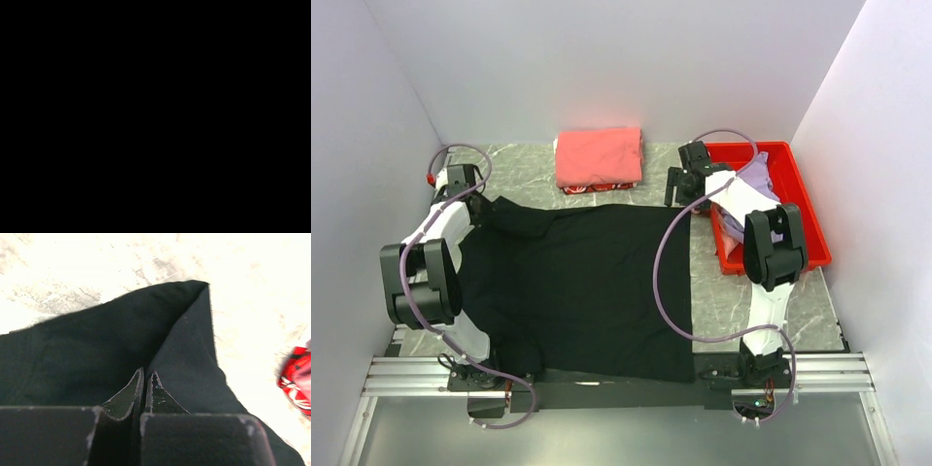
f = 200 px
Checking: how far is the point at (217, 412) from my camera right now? approx. 25.7 centimeters
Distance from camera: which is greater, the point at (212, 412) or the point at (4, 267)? the point at (212, 412)
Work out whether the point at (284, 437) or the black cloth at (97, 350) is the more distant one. the point at (284, 437)
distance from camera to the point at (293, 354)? approx. 28.4 centimeters
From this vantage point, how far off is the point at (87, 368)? approx. 19.5 centimeters
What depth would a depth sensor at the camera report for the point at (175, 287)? approx. 20.4 centimeters
